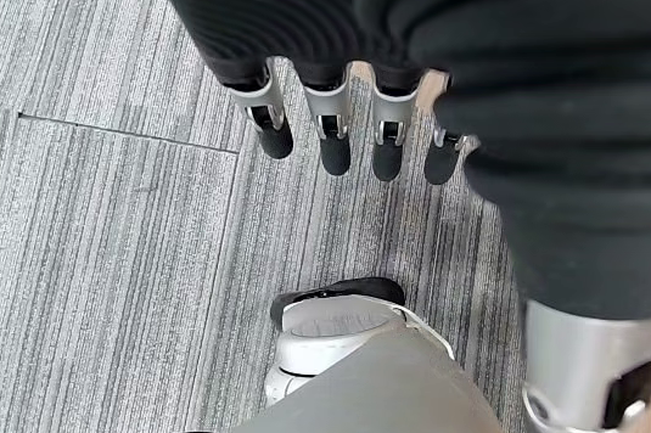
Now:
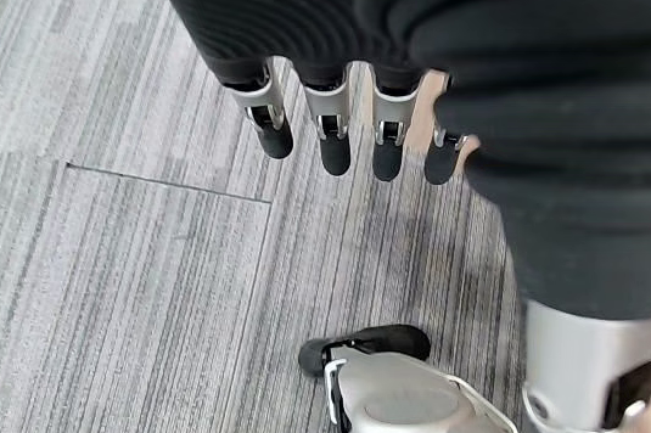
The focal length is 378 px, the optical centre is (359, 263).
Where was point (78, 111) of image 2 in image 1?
[28, 56]
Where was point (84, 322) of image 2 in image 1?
[46, 279]
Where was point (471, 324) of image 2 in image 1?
[446, 275]
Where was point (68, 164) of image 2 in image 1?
[20, 114]
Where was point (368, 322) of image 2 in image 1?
[342, 275]
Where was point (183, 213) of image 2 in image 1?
[144, 164]
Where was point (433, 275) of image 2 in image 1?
[409, 227]
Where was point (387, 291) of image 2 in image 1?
[361, 243]
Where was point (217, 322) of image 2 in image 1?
[185, 278]
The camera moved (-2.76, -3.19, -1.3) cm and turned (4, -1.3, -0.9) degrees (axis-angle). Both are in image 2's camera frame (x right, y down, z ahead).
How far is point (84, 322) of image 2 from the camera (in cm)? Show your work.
Same point in image 1: (46, 279)
Lens distortion: small
Corrected for the turn = (46, 279) rotated by (-4, 1.3, 0.9) degrees = (58, 300)
Shift in x = 58 - 84 = -26 px
Pixels from centre = 58 - 359 = -301 px
Depth = (focal length · move right - pixels from centre · move ahead) / shift = (378 · (-2.76) - (-301) · (-1.3)) / (-26) = (-1043.28 - 391.3) / (-26) = -1434.58 / (-26) = 55.2 cm
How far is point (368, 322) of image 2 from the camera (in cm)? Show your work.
Same point in image 1: (342, 275)
Lens distortion: small
Corrected for the turn = (342, 275) rotated by (-4, 1.3, 0.9) degrees = (350, 301)
Shift in y = 301 - 322 = -21 px
Pixels from centre = 301 - 263 = 38 px
Depth = (focal length · move down - pixels from centre · move ahead) / shift = (378 · (-3.19) - 38 · (-1.3)) / (-21) = (-1205.82 - (-49.4)) / (-21) = -1156.42 / (-21) = 55.1 cm
